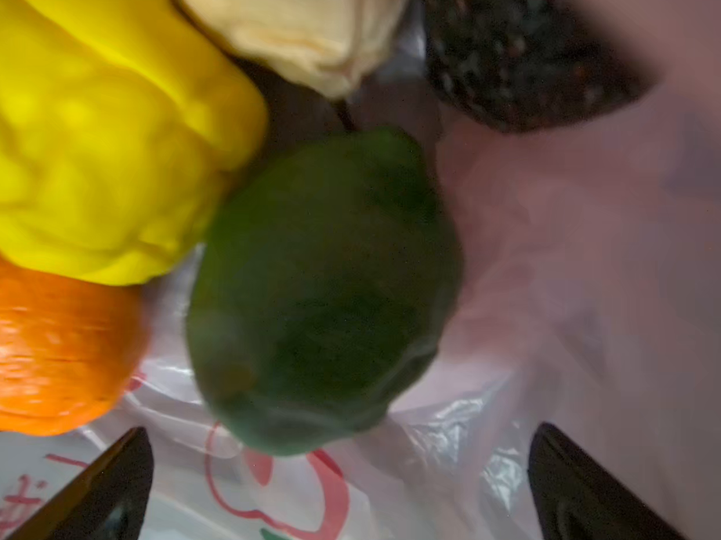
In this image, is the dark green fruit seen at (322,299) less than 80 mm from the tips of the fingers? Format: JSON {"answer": true}
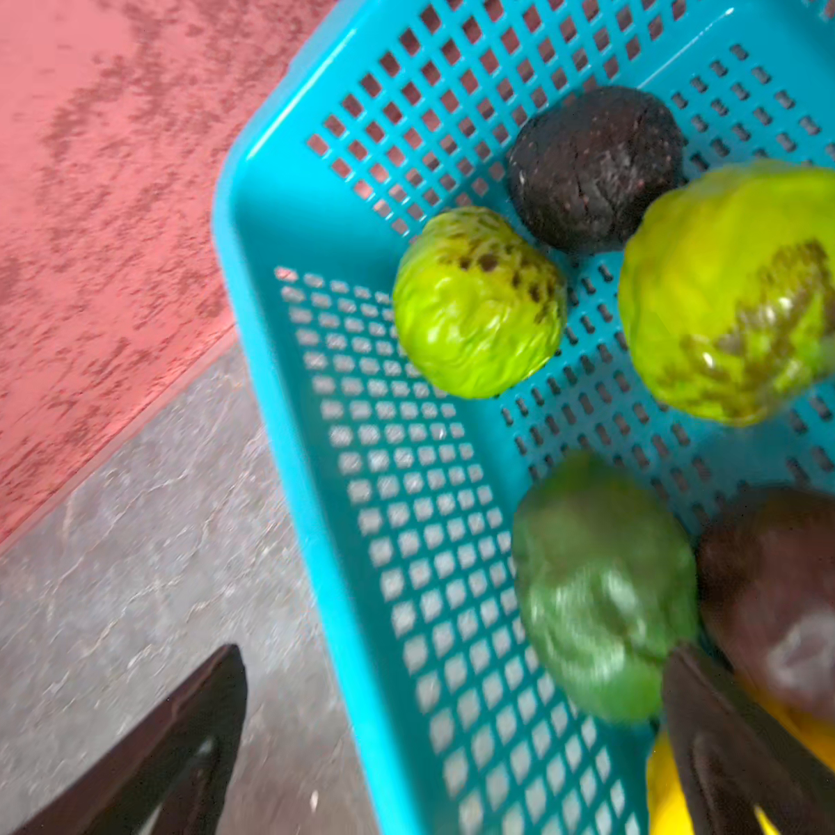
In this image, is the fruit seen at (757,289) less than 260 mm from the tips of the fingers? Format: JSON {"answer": true}
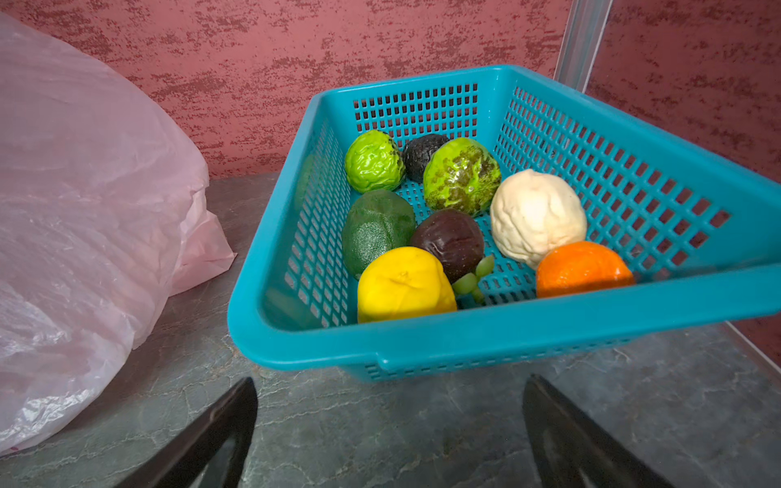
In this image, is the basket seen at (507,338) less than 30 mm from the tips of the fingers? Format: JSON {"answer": false}
